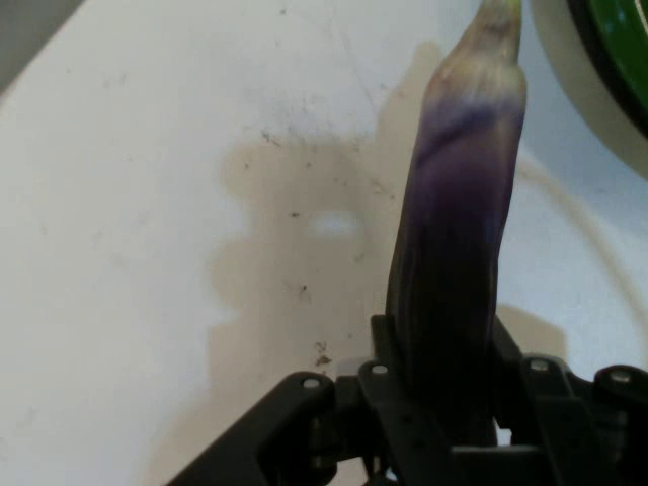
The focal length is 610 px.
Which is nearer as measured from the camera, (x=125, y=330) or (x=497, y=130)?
(x=497, y=130)

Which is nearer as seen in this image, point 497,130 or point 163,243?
point 497,130

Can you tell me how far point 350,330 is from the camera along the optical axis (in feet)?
0.802

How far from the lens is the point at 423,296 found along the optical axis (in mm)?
158

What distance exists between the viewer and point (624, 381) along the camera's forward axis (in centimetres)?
13.8

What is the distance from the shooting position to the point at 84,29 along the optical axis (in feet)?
0.884

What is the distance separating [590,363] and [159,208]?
0.182 metres

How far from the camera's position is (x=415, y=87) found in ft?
0.808

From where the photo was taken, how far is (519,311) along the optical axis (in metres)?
0.235

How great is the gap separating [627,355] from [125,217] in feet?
0.678

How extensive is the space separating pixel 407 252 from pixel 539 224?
97 millimetres

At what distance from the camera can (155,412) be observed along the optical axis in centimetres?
25.4

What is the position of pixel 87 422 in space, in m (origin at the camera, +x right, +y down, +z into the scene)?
(-0.099, 0.075, 0.258)

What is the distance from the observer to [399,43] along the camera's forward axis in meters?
0.249

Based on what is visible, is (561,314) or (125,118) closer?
(561,314)

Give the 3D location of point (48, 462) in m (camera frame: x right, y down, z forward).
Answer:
(-0.116, 0.093, 0.259)

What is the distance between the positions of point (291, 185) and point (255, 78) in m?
0.048

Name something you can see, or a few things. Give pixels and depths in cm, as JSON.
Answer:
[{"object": "eggplant", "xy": [456, 244], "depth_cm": 15.4}]
